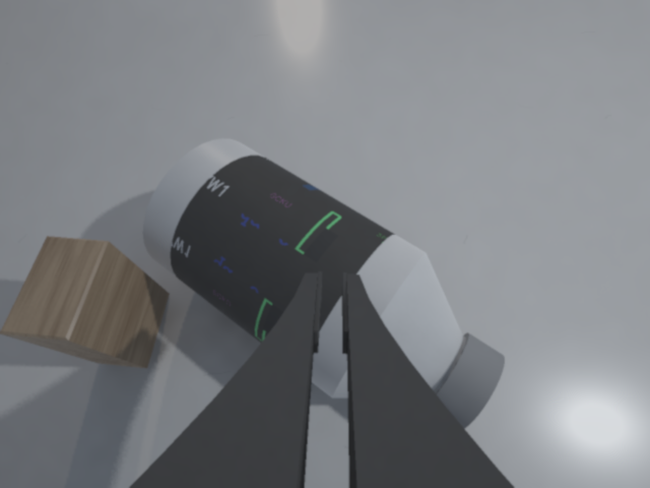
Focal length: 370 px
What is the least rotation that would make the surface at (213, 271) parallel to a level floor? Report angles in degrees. 50
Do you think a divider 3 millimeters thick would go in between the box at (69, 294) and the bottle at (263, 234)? yes
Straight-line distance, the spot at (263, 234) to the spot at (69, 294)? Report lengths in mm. 65
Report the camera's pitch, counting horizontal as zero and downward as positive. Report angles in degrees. 63
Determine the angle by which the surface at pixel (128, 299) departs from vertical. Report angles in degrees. 0
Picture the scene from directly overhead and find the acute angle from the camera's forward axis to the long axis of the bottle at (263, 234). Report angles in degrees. 52
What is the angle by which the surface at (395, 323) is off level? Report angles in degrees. 37
